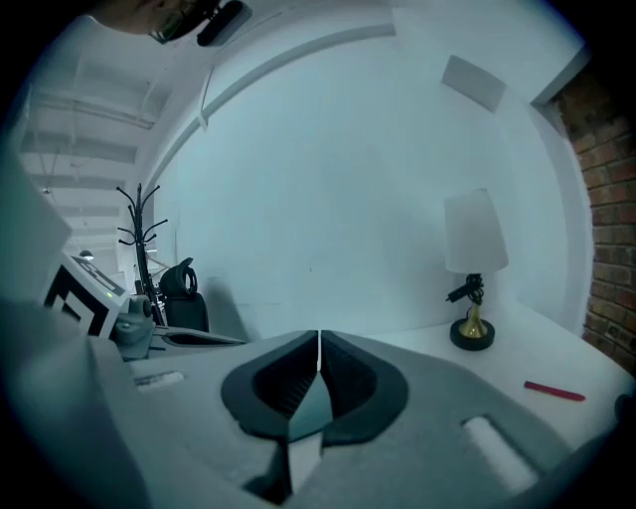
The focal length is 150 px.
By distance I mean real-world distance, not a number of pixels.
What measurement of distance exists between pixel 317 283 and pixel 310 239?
158mm

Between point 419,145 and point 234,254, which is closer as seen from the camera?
point 419,145

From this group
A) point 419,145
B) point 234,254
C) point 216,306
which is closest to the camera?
point 419,145

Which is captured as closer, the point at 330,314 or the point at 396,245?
the point at 396,245

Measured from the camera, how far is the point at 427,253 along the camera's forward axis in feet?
1.300

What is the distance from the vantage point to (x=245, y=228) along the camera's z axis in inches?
24.05

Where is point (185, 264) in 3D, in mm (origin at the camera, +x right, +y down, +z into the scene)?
(-578, 43, 522)

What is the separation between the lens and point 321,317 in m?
0.525

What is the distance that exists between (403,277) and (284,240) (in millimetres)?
429

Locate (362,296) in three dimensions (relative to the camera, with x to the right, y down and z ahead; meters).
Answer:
(0.141, 0.137, 0.473)

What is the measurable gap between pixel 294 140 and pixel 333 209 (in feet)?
1.108

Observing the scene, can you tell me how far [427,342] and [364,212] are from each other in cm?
44.0

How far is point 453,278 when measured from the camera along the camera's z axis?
0.372m

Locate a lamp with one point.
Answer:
(473, 267)

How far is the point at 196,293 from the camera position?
0.494 meters

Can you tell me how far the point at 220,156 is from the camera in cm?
65.7

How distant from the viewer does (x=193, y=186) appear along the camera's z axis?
756 mm

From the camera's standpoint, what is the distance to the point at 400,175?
1.326 ft
